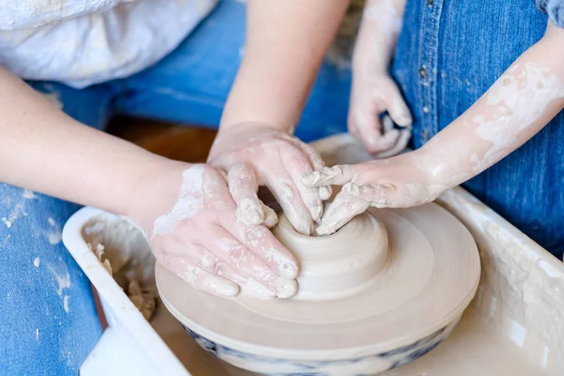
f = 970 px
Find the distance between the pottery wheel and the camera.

874 mm.

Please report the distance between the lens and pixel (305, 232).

914 mm.

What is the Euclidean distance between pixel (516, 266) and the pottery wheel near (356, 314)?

189 mm.

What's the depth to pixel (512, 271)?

966 mm.

